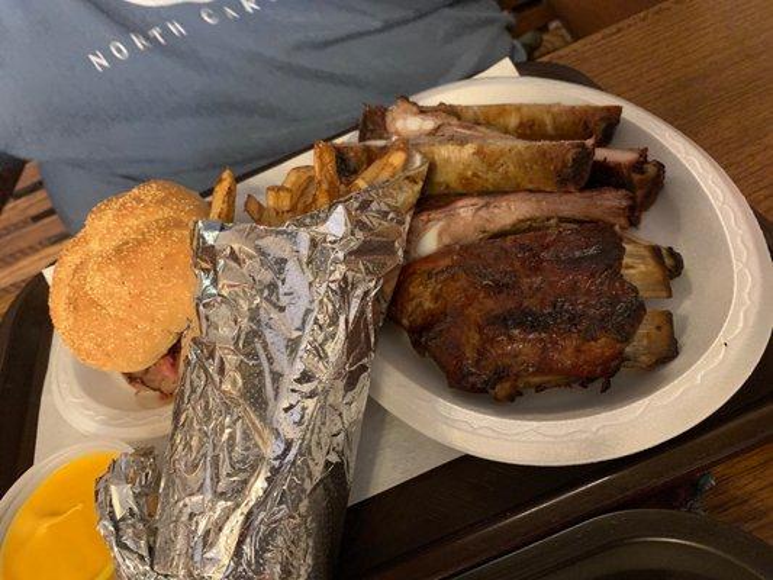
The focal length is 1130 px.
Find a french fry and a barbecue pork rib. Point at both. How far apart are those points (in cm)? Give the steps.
French fry: at (325, 174), depth ≈ 58.7 cm
Barbecue pork rib: at (493, 121), depth ≈ 63.2 cm
Gap in the image plane ≈ 9.8 cm
Depth gap = 63.2 - 58.7 = 4.5 cm
Straight-line distance = √(gap in the image plane² + depth gap²) = √(9.8² + 4.5²) = 10.8 cm
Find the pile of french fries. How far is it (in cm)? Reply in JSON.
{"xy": [306, 186], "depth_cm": 61.3}
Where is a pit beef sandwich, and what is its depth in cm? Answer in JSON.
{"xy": [129, 284], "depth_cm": 59.3}
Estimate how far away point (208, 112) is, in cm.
75.0
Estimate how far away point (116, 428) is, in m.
0.611
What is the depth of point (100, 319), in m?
0.599
